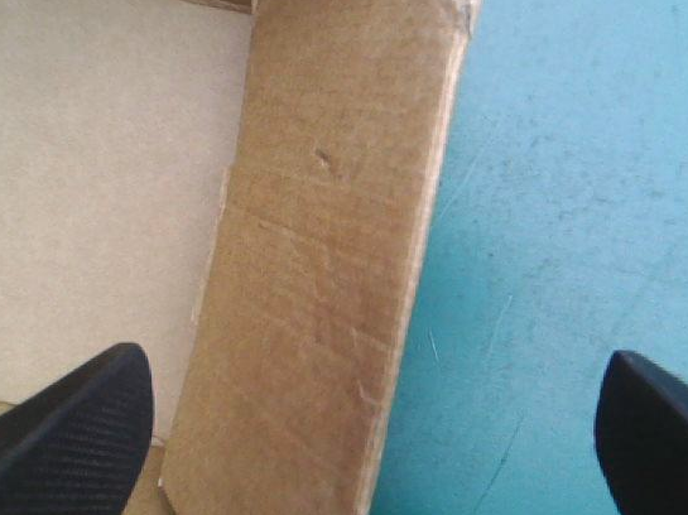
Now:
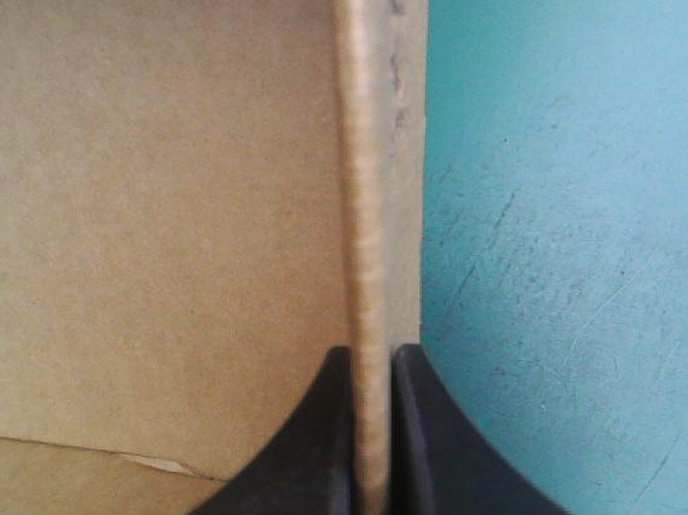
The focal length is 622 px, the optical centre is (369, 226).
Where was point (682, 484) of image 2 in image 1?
[528, 486]
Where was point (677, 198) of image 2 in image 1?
[497, 78]
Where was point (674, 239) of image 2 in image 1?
[497, 143]
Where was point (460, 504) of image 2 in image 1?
on the gripper
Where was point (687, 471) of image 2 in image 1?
[534, 469]
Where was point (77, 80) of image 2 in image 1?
out of view
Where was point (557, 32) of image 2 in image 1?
out of view
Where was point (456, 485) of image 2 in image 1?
on the gripper
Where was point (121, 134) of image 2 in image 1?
out of view
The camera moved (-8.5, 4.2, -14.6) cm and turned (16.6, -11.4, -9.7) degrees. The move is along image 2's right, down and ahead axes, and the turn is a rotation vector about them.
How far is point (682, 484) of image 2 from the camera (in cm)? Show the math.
Same point in image 1: (528, 486)
Lens distortion: small
Without the rotation = (528, 486) rotated by (-16.6, 11.4, 9.7) degrees = (640, 813)
Shift in y = 813 - 484 = 329 px
Pixels from centre = 813 - 226 = 587 px
Depth = (focal length * move down - pixels from centre * move ahead) / shift = (622 * 4.2 - 587 * (-14.6)) / 329 = (2612.4 - (-8570.2)) / 329 = 11182.6 / 329 = 34.0 cm
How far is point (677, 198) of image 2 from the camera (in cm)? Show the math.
Same point in image 1: (497, 78)
Lens distortion: small
Without the rotation = (497, 78) rotated by (-16.6, 11.4, 9.7) degrees = (638, 293)
Shift in y = 293 - 198 = 95 px
Pixels from centre = 293 - 226 = 67 px
Depth = (focal length * move down - pixels from centre * move ahead) / shift = (622 * 4.2 - 67 * (-14.6)) / 95 = (2612.4 - (-978.2)) / 95 = 3590.6 / 95 = 37.8 cm
